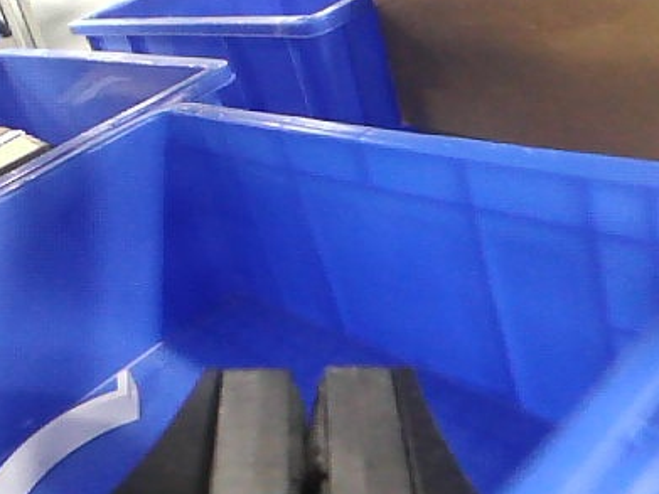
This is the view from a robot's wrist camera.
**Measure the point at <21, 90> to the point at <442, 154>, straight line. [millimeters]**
The distance is about 675 mm.

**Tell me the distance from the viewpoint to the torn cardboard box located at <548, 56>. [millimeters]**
596 mm.

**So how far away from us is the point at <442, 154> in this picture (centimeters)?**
The camera is 40.3 cm from the point at <442, 154>.

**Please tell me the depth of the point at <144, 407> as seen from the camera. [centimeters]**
55.5 cm.

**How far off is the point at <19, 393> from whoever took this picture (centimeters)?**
I'd estimate 54.8 cm.

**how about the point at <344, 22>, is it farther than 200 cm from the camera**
no

